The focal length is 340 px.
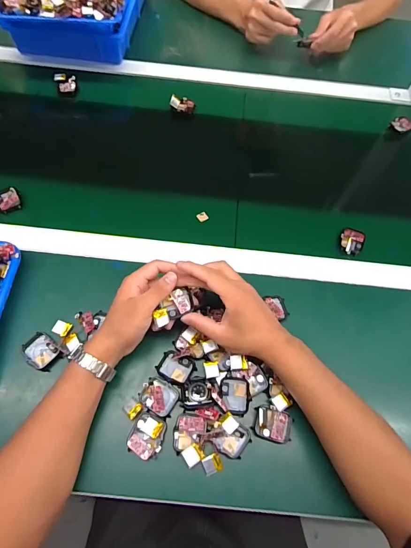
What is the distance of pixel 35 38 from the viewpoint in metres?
0.654

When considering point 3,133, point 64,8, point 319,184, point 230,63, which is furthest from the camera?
point 3,133

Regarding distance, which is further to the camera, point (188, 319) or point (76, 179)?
point (76, 179)

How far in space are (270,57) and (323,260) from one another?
53.2 cm

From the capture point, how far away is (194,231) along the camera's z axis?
55.9cm

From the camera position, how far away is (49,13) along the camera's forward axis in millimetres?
606

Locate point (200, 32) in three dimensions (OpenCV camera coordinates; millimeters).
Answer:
(-11, -546, 767)

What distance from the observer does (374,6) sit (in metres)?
0.771

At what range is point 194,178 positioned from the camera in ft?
4.309

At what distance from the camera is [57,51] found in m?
0.676

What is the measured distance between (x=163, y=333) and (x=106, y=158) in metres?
1.032

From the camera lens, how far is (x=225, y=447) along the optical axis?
406 millimetres

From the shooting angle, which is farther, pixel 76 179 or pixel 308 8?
pixel 76 179

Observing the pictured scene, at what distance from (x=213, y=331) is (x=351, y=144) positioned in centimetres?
89.6

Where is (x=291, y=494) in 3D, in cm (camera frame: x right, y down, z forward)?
(9.9, 25.5, 39.3)

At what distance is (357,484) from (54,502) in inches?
12.31

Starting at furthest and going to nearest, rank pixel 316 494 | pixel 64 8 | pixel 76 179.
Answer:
pixel 76 179
pixel 64 8
pixel 316 494

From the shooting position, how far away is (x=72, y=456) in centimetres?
36.6

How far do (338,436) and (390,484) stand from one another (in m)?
0.058

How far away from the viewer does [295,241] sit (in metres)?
1.255

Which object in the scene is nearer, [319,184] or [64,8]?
[64,8]

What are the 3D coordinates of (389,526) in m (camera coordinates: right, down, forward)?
(0.184, 0.253, 0.340)

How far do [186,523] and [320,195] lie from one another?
997mm
